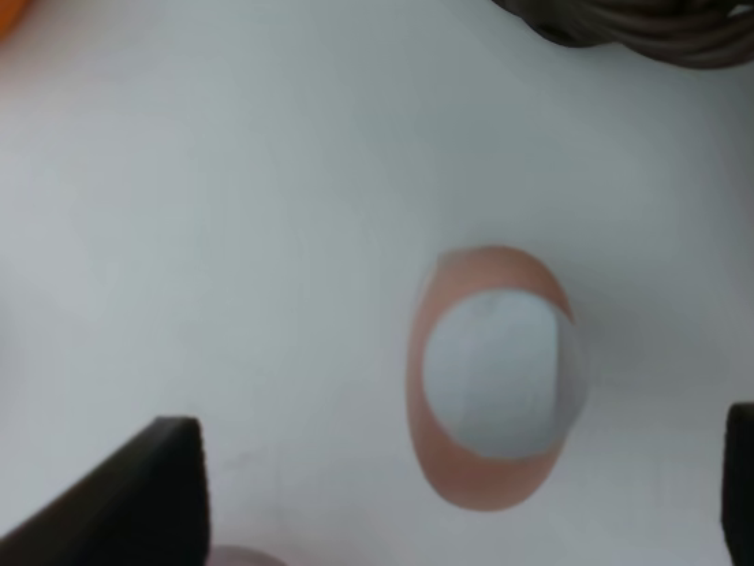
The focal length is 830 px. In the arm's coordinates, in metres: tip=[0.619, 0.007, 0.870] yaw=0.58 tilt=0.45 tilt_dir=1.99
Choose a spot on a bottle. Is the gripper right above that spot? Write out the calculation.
Bottle: at (493, 383)
Spot straight below the gripper: (431, 408)
Gap right in the picture ~ 0.011 m
Gap up in the picture ~ 0.006 m
Picture right, in the arm's axes = (cos(yaw), sin(yaw)) = (cos(0.58), sin(0.58)) = (0.836, 0.548)
Picture up, in the arm's axes = (-sin(yaw), cos(yaw)) = (-0.548, 0.836)
Move = gap right * picture right + gap up * picture up = 0.011 * (0.836, 0.548) + 0.006 * (-0.548, 0.836) = (0.006, 0.011) m
Target = tip + move = (0.619, 0.007) + (0.006, 0.011) = (0.625, 0.018) m
Length of the move = sqrt(0.006**2 + 0.011**2) = 0.013 m
Lined up (within 0.02 m)? 0.013 < 0.02, so yes
